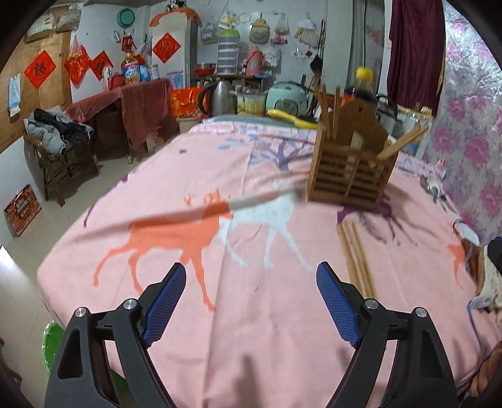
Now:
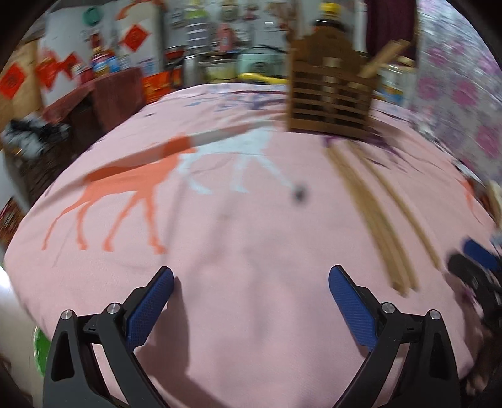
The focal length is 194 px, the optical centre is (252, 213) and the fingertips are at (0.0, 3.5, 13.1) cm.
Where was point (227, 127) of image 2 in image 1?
[258, 194]
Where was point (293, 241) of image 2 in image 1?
[302, 311]
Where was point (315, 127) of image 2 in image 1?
[332, 199]
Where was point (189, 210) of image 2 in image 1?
[231, 278]
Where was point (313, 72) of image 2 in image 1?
[338, 152]
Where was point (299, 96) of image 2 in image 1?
[322, 172]
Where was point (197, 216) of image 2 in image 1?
[237, 284]
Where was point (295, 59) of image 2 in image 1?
[323, 139]
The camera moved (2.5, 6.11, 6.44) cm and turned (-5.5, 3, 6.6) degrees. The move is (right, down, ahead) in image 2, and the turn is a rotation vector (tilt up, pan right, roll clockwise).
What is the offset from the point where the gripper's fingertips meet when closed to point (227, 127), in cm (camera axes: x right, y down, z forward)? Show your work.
Match in image 1: (258, 194)
Lens distortion: too large to triangulate
Depth by eye ≈ 26.5 cm
Right of the camera ≈ -3.7 cm
Down from the camera ≈ -12.8 cm
From the fingertips = (right, down, depth) - fingertips = (-3.7, -12.8, 26.5) - (0.0, 3.5, 13.1) = (-3.7, -16.3, 13.4) cm
Between the fingers? no
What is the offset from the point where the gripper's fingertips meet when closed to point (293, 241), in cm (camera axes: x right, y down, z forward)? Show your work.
Match in image 1: (302, 311)
Lens distortion: too large to triangulate
Depth by eye ≈ 13.7 cm
Right of the camera = (x - centre x) × depth / focal length = (293 - 252) × 13.7 / 194 = 2.9 cm
Down from the camera = (y - centre y) × depth / focal length = (241 - 213) × 13.7 / 194 = 2.0 cm
From the fingertips = (right, down, depth) - fingertips = (2.9, 2.0, 13.7) - (0.0, 3.5, 13.1) = (2.9, -1.5, 0.6) cm
Between the fingers? maybe
